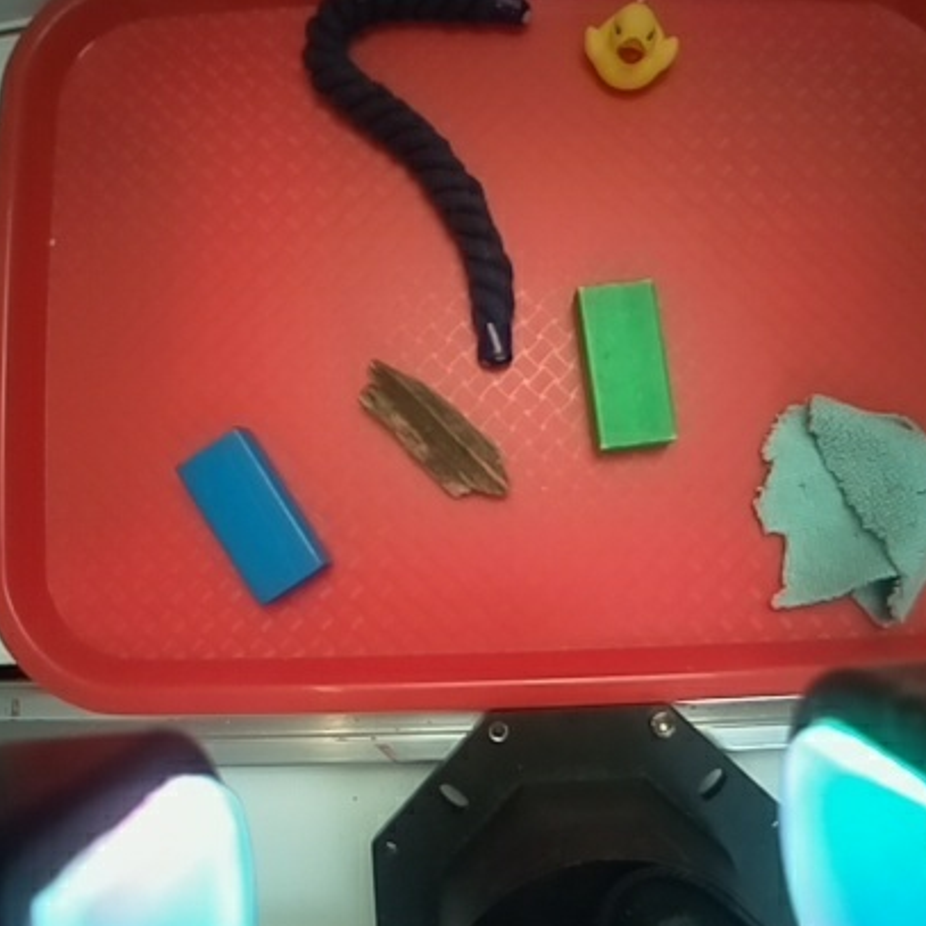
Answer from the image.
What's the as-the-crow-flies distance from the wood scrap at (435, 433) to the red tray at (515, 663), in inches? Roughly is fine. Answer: The distance is about 4 inches.
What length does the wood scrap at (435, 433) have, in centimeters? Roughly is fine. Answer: I'd put the wood scrap at (435, 433) at 7 centimeters.
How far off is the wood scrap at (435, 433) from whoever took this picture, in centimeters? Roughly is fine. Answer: I'd say 29 centimeters.
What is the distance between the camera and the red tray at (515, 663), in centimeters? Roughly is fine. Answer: Approximately 28 centimeters.
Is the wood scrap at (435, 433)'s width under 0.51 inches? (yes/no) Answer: no
